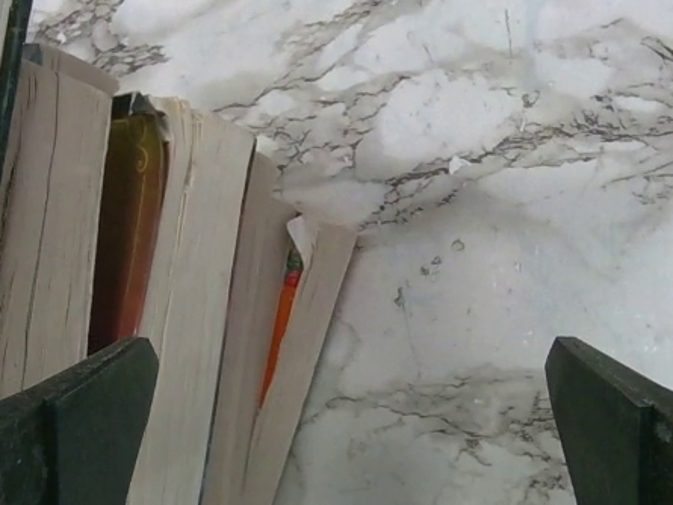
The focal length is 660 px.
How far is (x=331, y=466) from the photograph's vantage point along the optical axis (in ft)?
1.010

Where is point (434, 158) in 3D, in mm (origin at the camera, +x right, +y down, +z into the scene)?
(46, -44, 303)

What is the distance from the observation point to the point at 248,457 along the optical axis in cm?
27.7

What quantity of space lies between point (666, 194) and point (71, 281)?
219 mm

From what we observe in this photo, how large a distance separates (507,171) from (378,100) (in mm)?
74

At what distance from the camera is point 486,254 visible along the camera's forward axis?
0.286 meters

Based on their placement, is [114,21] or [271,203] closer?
[271,203]

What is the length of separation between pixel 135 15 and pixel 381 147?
0.189 metres

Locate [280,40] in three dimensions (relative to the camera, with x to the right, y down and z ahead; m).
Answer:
(-0.029, -0.112, 0.351)

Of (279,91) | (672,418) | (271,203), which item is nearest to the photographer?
(672,418)

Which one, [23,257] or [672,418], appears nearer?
[672,418]

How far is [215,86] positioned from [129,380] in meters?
0.261

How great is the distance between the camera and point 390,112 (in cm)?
31.6

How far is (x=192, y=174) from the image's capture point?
20.3 centimetres

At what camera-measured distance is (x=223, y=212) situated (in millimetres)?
217

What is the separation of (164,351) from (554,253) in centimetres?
16.5

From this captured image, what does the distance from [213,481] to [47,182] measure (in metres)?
0.124

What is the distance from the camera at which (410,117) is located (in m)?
0.311

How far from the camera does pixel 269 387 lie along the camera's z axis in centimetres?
27.8

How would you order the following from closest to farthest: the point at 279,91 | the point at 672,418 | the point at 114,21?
the point at 672,418
the point at 279,91
the point at 114,21

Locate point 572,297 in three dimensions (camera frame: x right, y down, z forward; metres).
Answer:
(0.099, 0.019, 0.267)

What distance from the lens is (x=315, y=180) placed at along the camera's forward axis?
33.1 centimetres

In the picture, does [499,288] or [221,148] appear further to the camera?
[499,288]
